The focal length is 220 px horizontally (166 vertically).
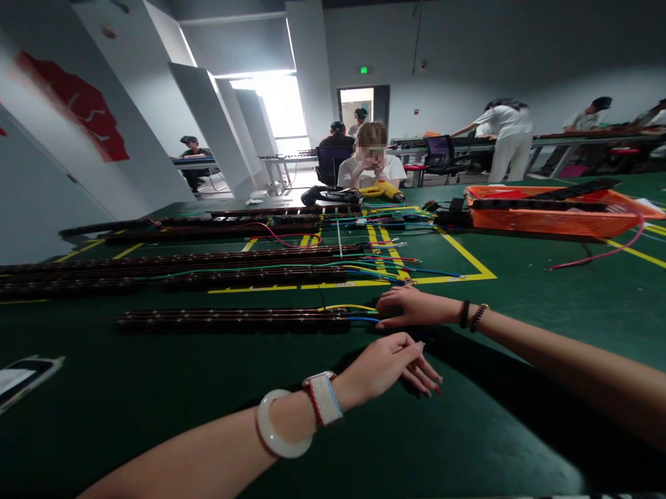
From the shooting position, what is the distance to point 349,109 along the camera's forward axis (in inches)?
241.01

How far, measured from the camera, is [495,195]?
0.677 m

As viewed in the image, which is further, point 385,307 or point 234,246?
point 234,246

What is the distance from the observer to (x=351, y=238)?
68.7 centimetres

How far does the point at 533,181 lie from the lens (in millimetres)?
2807

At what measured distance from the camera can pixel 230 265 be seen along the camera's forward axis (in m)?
0.526

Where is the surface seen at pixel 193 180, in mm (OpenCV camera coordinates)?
(-2489, -1642, 4015)

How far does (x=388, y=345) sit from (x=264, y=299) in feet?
0.878

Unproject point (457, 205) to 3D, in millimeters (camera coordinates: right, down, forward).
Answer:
(471, -222, 800)

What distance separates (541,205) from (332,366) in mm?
731

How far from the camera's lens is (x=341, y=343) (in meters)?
0.345

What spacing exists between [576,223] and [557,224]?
42mm

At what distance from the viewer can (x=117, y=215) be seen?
111.0 centimetres

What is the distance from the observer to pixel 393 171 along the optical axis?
131.7 centimetres

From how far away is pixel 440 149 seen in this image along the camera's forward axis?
2517mm

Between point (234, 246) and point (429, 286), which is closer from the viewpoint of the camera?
point (429, 286)

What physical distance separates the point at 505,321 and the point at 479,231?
491 millimetres

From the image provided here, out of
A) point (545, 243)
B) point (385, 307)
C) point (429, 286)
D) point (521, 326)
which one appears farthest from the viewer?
point (545, 243)

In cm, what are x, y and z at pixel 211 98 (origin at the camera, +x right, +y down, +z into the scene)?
(-122.6, -202.0, 225.1)

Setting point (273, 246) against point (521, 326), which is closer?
point (521, 326)

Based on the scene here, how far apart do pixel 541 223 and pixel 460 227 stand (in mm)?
204

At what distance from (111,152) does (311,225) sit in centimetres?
130.7

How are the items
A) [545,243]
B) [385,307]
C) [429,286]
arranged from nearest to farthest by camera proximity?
1. [385,307]
2. [429,286]
3. [545,243]
